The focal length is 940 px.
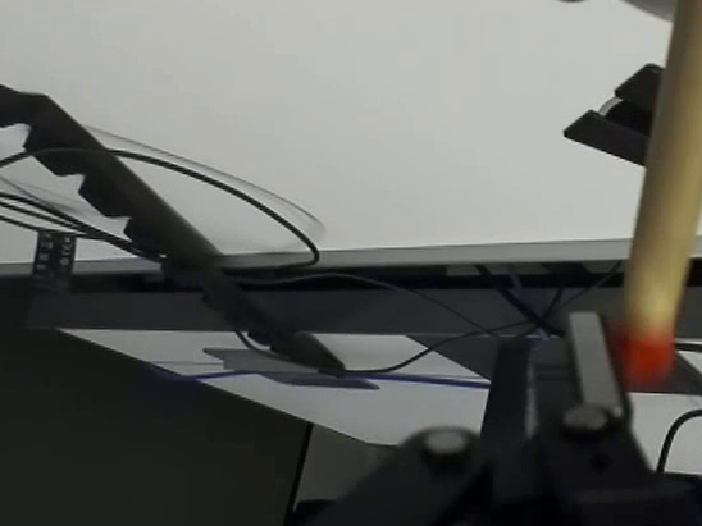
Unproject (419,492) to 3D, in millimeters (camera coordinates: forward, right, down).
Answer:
(111, 8, 27)

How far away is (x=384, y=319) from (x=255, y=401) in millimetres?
665

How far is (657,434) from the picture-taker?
102.3 cm

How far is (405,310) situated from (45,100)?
0.35 meters

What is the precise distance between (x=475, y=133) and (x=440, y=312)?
1.098ft

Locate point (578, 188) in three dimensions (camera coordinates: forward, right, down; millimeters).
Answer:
(481, 119, -39)

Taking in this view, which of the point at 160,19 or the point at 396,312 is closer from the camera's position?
the point at 160,19

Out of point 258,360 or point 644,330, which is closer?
point 644,330

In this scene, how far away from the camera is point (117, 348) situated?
48.52 inches

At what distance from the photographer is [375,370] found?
40.41 inches

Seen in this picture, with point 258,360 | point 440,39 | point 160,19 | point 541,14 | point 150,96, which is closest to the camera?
point 541,14

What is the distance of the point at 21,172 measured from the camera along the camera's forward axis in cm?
65.4

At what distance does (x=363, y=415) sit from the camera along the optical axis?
4.403ft

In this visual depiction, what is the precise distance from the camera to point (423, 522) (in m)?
0.10

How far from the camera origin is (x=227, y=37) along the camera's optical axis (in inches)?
16.85

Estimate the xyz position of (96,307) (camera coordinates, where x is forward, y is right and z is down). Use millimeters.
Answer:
(1097, -275, 50)

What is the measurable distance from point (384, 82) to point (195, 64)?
0.09m

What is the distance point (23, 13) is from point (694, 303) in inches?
17.71

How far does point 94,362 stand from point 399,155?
88.0cm

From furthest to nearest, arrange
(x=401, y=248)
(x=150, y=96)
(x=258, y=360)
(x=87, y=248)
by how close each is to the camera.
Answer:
(x=258, y=360) → (x=87, y=248) → (x=401, y=248) → (x=150, y=96)

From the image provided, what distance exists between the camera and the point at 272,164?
1.806 ft

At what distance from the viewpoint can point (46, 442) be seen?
1.23 metres

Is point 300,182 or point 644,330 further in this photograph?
point 300,182
